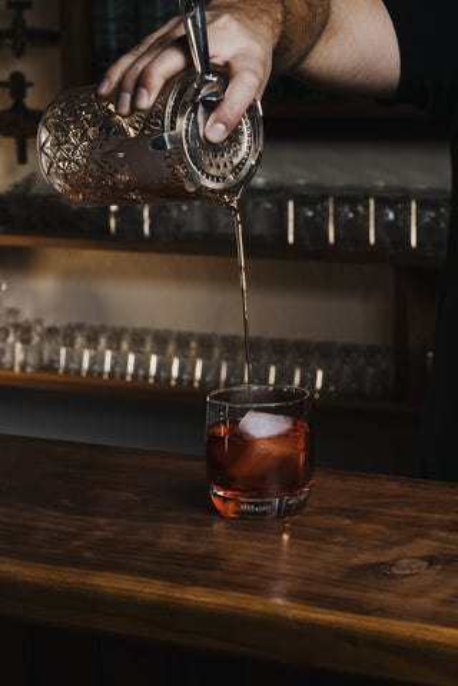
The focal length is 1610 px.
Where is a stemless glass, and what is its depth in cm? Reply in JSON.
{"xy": [258, 450], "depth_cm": 119.4}
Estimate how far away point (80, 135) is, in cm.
135.1
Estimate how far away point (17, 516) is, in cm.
123.6
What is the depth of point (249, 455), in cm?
119.5
